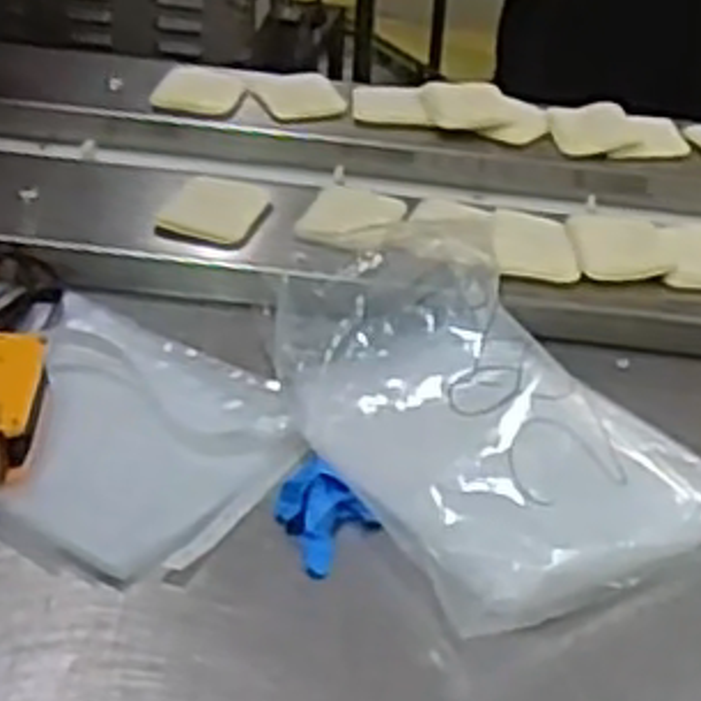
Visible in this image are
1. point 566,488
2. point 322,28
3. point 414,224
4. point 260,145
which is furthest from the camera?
point 322,28

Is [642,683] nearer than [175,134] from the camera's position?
Yes

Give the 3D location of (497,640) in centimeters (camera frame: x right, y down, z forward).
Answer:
(9.4, 18.3, 83.9)

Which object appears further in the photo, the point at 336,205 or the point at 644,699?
the point at 336,205

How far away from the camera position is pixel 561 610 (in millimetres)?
854

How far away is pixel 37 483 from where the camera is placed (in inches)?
36.92

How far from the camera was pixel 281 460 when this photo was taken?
96.3 cm

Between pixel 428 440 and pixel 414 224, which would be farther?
pixel 414 224

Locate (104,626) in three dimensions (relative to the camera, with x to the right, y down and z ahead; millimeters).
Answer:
(-152, 171, 845)

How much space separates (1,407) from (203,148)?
53.7 cm

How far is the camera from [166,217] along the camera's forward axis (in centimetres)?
115.3

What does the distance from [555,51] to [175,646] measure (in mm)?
1269

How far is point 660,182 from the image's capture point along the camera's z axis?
1315 mm

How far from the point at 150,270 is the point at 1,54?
1.625 feet

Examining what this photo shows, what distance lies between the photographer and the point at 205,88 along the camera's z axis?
1.370 m

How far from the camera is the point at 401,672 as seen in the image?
0.822 m

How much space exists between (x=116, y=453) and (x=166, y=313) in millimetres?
208

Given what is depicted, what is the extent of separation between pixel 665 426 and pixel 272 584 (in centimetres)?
34.6

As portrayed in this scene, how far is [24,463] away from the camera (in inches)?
37.12

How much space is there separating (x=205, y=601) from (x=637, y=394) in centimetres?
39.9

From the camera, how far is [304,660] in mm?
833

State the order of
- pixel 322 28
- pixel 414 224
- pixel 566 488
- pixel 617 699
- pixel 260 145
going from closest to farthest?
pixel 617 699 → pixel 566 488 → pixel 414 224 → pixel 260 145 → pixel 322 28

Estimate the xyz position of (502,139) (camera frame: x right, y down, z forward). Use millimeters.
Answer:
(158, -221, 1350)
